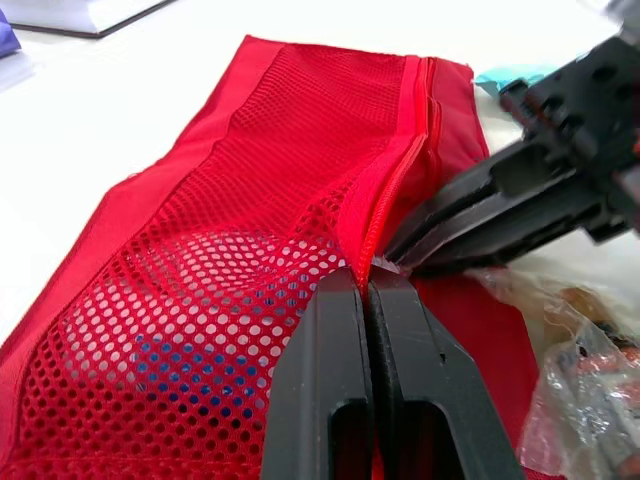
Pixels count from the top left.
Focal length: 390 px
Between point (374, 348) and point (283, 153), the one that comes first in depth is point (374, 348).
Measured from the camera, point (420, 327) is 6.6 centimetres away.
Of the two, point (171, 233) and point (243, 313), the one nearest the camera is point (243, 313).
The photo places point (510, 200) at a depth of 13.0 centimetres.
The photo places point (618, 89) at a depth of 11.4 centimetres.
